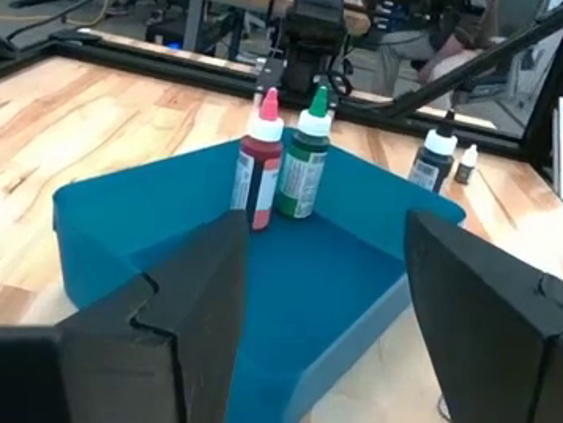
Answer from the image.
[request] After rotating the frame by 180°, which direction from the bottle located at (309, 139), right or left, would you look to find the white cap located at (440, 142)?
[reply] left
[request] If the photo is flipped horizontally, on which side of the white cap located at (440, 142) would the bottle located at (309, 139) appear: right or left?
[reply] right
